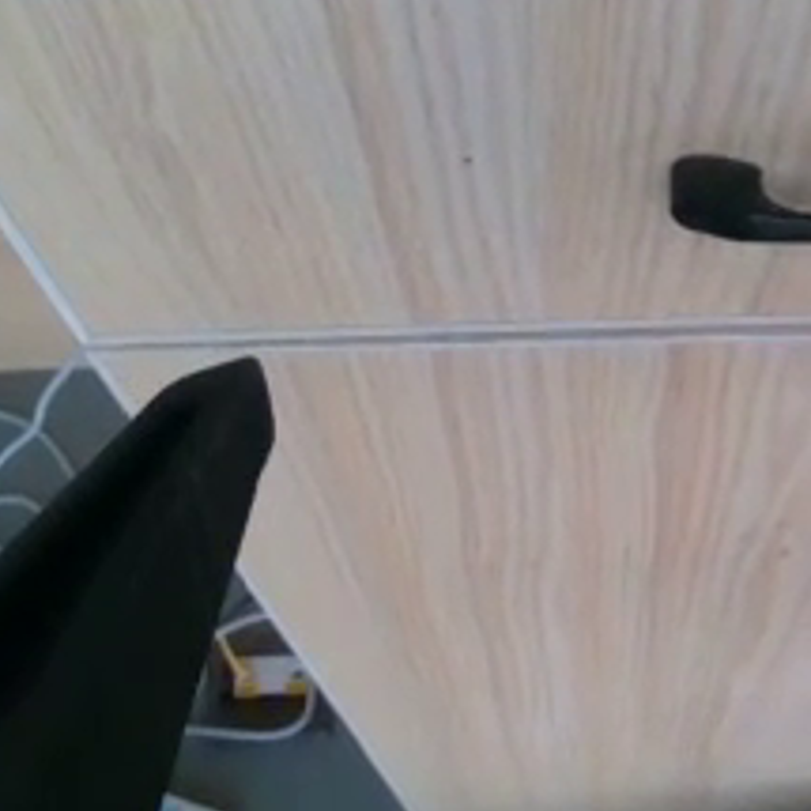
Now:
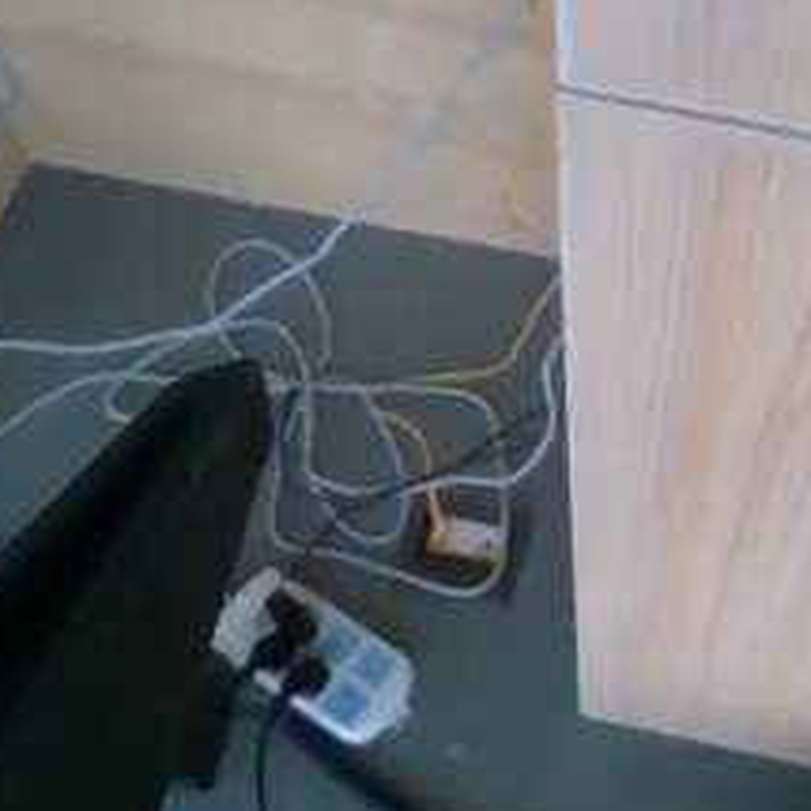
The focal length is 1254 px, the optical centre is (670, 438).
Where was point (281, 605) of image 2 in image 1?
hidden
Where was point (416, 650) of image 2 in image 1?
[243, 809]
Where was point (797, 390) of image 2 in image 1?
[485, 545]
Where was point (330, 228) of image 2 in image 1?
[49, 381]
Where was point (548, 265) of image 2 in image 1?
hidden
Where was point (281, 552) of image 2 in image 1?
hidden
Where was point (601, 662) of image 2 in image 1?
[419, 791]
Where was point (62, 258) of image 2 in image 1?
out of view
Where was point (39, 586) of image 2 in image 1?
on the gripper
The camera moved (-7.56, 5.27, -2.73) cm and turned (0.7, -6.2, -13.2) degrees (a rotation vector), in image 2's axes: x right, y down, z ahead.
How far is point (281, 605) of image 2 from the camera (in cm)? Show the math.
Match in image 1: hidden, so can't triangulate
Depth by eye ≈ 94.0 cm
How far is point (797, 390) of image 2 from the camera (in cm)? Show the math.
Match in image 1: (485, 545)
Lens distortion: small
Without the rotation = (485, 545) rotated by (-0.7, 6.2, 13.2) degrees = (600, 530)
Shift in x = 600 − 797 = -197 px
Pixels from centre = 600 − 670 = -70 px
Depth = (focal length × move right − pixels from centre × move ahead) ÷ shift = (1254 × (-7.56) − (-70) × (-2.73)) ÷ (-197) = (-9480.24 − 191.1) ÷ (-197) = -9671.34 ÷ (-197) = 49.1 cm
